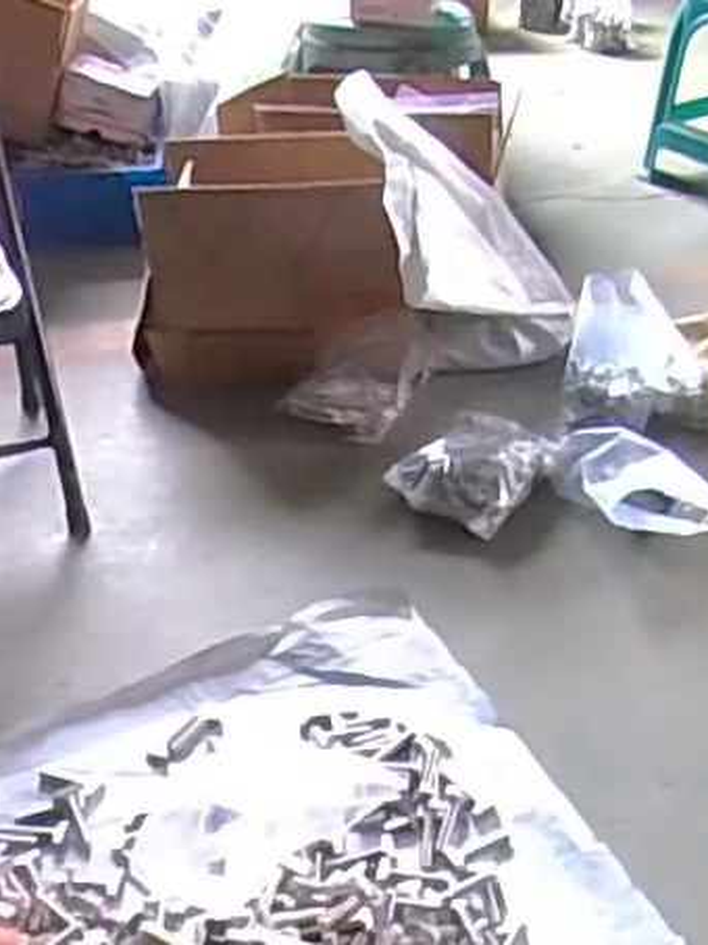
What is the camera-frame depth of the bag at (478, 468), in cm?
129.8
